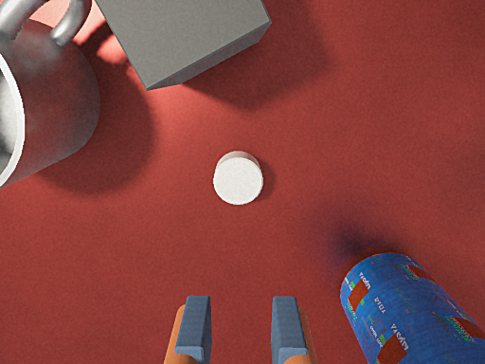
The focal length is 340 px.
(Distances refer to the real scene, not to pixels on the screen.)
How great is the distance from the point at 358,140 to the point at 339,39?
2.55 inches

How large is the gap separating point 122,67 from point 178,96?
0.122 ft

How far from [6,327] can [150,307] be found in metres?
0.116

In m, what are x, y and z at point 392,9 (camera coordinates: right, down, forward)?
(0.089, -0.102, 0.198)

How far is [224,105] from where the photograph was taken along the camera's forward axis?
214 millimetres

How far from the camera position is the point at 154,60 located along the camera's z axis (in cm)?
12.8

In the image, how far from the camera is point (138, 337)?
0.269 metres

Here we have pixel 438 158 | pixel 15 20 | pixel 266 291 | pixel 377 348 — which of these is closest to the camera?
pixel 15 20

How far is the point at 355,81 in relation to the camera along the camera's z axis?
0.692ft

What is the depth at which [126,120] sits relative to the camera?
21.6cm

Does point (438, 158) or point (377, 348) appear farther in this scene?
point (438, 158)

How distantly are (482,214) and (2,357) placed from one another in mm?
387

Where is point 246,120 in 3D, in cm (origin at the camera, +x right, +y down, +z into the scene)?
(0.3, -4.0, 21.7)

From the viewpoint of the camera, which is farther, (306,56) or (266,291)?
(266,291)

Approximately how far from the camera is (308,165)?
0.227 metres

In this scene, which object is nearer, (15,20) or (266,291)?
(15,20)

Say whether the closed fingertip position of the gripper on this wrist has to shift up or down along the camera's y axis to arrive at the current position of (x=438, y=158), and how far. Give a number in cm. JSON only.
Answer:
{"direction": "up", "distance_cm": 5.4}

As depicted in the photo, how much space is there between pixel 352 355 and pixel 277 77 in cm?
23.1

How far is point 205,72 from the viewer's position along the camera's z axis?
0.208 metres

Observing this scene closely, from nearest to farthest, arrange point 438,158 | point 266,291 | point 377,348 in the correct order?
point 377,348 < point 438,158 < point 266,291

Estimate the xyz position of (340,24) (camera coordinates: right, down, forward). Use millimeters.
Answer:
(59, -94, 200)

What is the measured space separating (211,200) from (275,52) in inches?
4.13

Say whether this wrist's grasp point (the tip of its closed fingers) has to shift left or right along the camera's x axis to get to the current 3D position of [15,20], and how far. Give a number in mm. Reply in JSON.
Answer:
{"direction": "left", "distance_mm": 91}

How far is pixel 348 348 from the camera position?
0.276 m

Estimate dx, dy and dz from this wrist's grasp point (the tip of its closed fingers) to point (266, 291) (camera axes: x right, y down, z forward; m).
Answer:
(0.019, 0.046, 0.165)

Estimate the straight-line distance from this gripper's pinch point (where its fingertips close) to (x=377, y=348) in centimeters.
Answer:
13.6

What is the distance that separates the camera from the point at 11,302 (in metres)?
0.257
